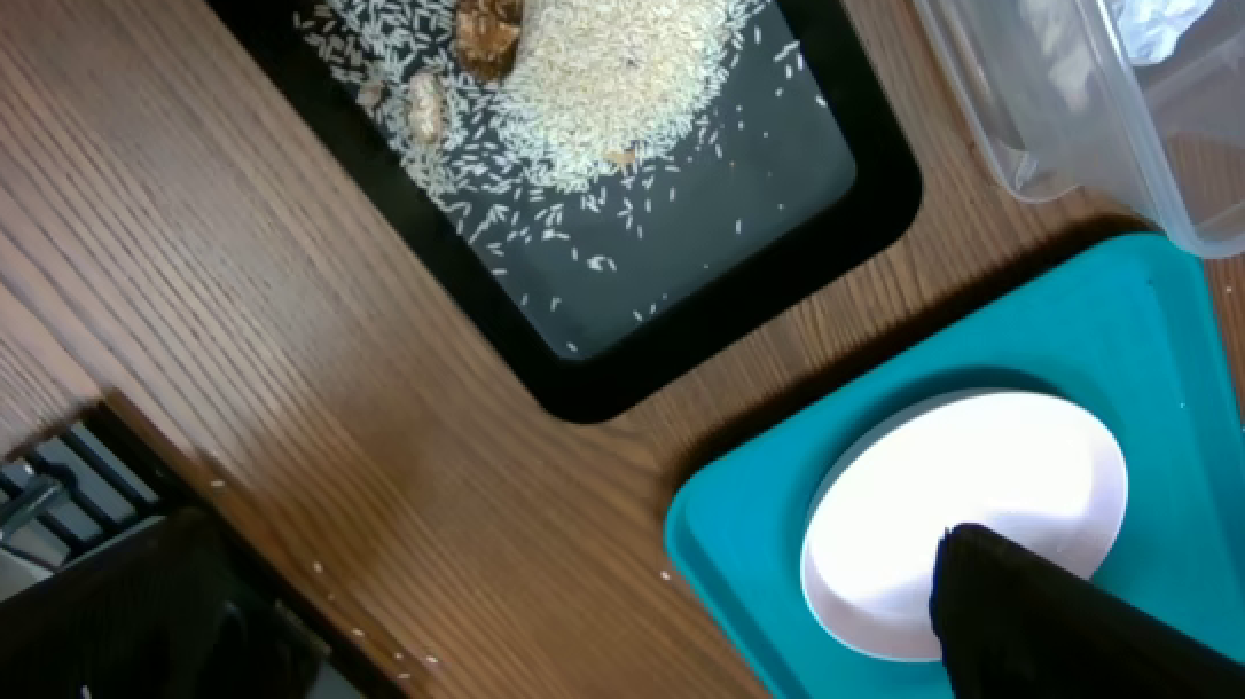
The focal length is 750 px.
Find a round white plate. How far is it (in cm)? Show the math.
Position in the image: (1000, 459)
Opposite edges: (806, 596), (1108, 431)
Size in pixels = √((1108 - 806)² + (596 - 431)²) = 344 px
Real size ≈ 18.4 cm
Depth = focal length · real size / size in pixels = 750 · 18.4 / 344 = 40.1 cm
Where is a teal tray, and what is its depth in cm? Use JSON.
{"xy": [1101, 340], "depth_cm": 38.9}
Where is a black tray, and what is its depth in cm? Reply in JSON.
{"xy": [817, 184], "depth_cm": 33.7}
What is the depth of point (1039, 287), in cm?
36.9
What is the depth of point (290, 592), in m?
0.40
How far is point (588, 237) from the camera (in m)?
0.33
